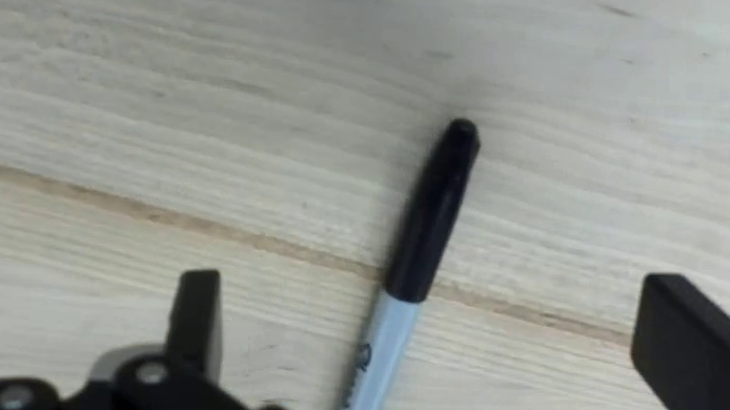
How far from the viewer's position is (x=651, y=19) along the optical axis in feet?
0.660

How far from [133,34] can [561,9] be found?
0.105 metres

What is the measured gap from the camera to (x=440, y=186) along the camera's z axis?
0.654 feet

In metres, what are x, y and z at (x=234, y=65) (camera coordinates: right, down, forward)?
(-0.032, -0.034, 0.188)

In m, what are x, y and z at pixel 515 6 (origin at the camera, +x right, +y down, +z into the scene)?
(0.036, -0.048, 0.194)

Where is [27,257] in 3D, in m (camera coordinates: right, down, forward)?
(-0.090, 0.014, 0.199)

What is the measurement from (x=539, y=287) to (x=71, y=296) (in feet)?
0.435

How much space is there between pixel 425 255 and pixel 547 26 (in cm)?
6.5

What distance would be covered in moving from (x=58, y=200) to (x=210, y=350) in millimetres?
88

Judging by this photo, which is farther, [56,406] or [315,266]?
[315,266]

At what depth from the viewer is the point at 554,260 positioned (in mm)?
225

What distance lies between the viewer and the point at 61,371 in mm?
214

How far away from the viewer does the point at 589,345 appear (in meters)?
0.239

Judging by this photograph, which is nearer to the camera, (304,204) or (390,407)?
(304,204)

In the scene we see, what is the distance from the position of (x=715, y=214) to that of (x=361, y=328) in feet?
0.342

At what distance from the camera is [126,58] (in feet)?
0.600

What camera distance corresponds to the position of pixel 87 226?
0.198m

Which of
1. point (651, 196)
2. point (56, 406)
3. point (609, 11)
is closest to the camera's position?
point (56, 406)

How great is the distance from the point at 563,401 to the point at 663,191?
72 mm

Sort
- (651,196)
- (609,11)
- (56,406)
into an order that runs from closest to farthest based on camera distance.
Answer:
(56,406) < (609,11) < (651,196)

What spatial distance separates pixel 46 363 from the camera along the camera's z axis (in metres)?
0.212

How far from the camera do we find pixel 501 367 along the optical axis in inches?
9.36

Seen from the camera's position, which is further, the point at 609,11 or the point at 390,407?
the point at 390,407
